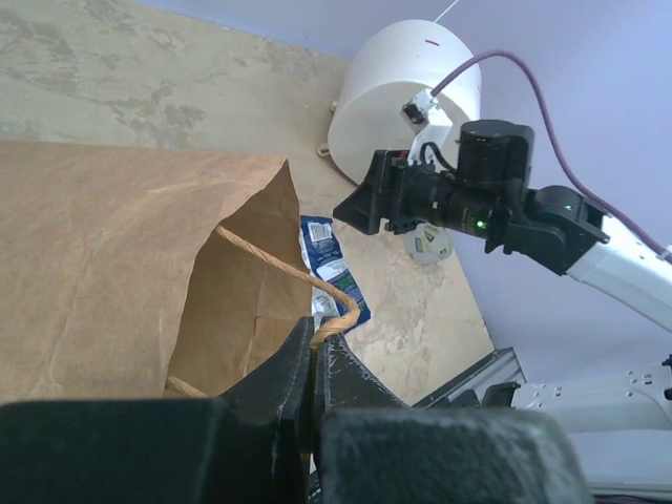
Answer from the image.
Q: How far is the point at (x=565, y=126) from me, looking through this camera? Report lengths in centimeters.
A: Approx. 75.3 centimeters
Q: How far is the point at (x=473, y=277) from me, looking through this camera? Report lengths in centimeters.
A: Approx. 93.5 centimeters
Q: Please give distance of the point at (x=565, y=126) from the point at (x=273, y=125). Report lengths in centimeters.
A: Approx. 53.6 centimeters
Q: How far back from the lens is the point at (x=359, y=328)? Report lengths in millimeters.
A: Approx. 646 millimeters
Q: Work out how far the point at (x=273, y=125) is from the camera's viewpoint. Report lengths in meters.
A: Approx. 0.683 meters
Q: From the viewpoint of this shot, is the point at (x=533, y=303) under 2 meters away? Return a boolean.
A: True
